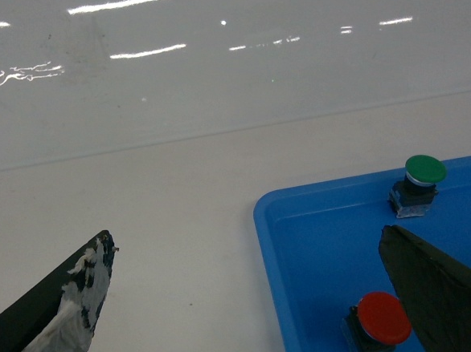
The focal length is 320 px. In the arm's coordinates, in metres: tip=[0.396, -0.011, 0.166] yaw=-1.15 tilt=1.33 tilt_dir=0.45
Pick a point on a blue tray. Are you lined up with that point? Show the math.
Blue tray: at (294, 240)
Spot straight below the gripper: below the image
Error right in the image ≈ 0.046 m
Error up in the image ≈ 0.152 m
Image right, in the arm's axes = (cos(yaw), sin(yaw)) = (cos(-1.15), sin(-1.15)) = (0.408, -0.913)
Image up, in the arm's axes = (-sin(yaw), cos(yaw)) = (0.913, 0.408)
Move = error right × image right + error up × image up = 0.046 × (0.408, -0.913) + 0.152 × (0.913, 0.408) = (0.158, 0.020) m
Goal = tip + move = (0.396, -0.011) + (0.158, 0.020) = (0.554, 0.009) m
Distance to move = √(0.158² + 0.020²) = 0.159 m
Lined up (within 0.02 m)? 0.159 ≥ 0.02, so no
